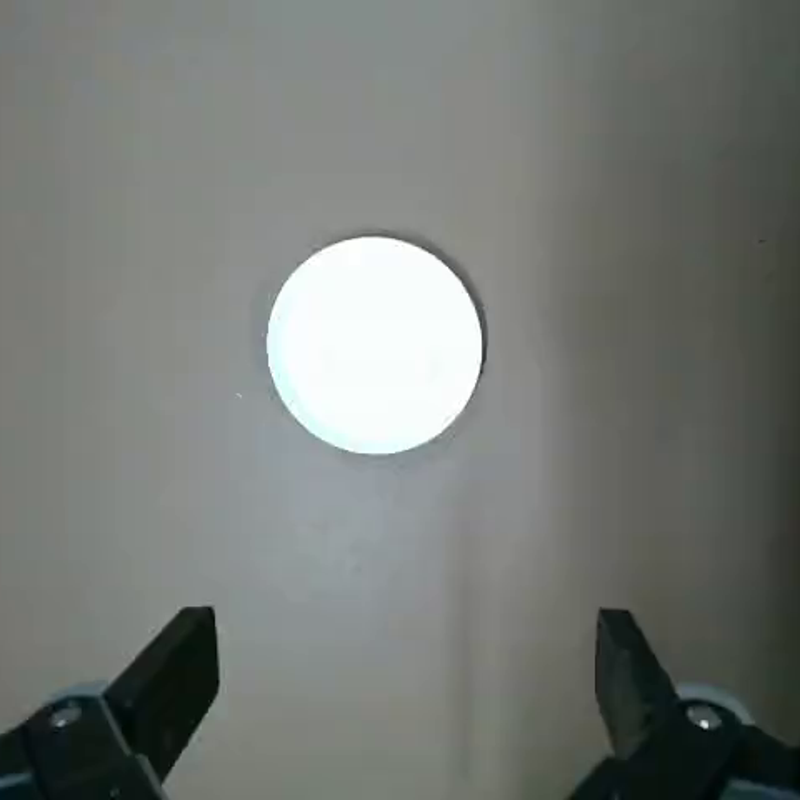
the white round disc located at <372, 325> - width:
19 centimetres.
viewer distance to the white round disc located at <372, 325>:
56 centimetres.
